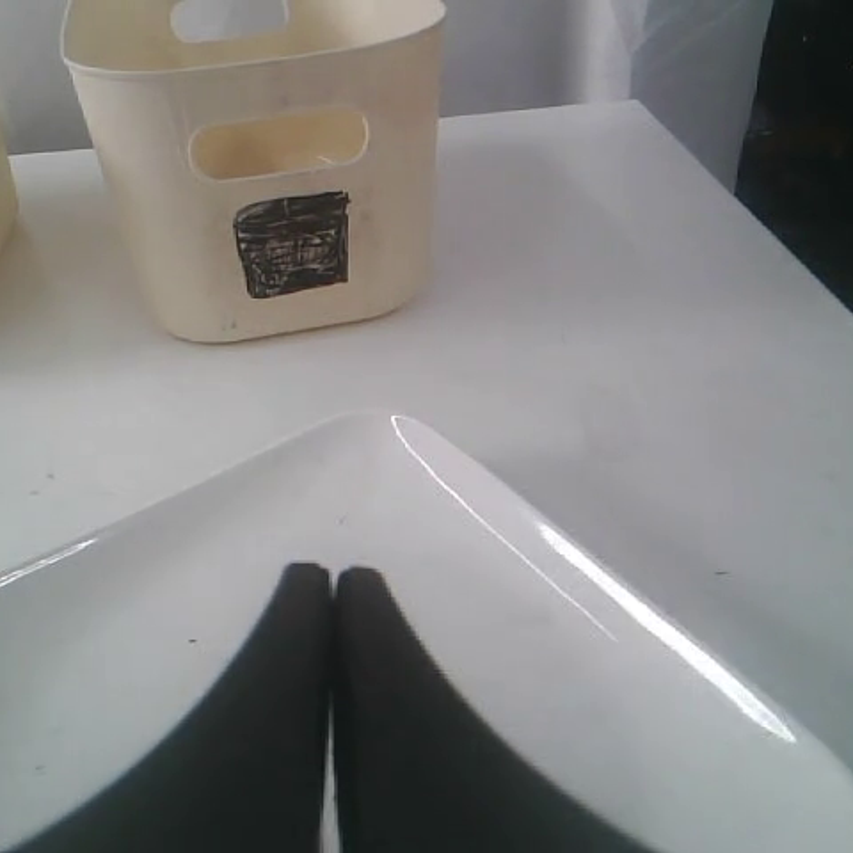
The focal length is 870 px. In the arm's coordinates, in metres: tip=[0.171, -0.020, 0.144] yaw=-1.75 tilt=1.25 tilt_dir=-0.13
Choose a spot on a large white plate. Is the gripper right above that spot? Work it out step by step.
Large white plate: pixel (123, 660)
Going straight down, the gripper lands: below the picture
Offset right in the picture: about -0.093 m
Offset up in the picture: about 0.113 m
Picture right, in the arm's axes = (cos(yaw), sin(yaw)) = (cos(-1.75), sin(-1.75)) = (-0.178, -0.984)
Picture up, in the arm's axes = (-sin(yaw), cos(yaw)) = (0.984, -0.178)
Move = offset right * picture right + offset up * picture up = -0.093 * (-0.178, -0.984) + 0.113 * (0.984, -0.178) = (0.128, 0.071) m
Target = tip + move = (0.171, -0.020) + (0.128, 0.071) = (0.299, 0.051) m
Distance to move = sqrt(0.128^2 + 0.071^2) = 0.146 m
Lined up (within 0.02 m)? 0.146 >= 0.02, so no
